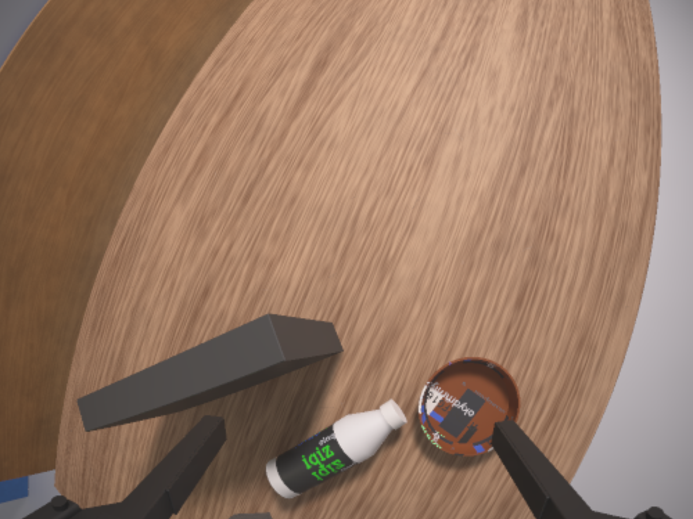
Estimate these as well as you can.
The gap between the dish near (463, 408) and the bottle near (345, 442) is 1.4 cm.
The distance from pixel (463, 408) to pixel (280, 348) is 22.5 cm.
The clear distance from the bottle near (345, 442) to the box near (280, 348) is 6.7 cm.
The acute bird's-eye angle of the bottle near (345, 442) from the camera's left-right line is 35 deg.
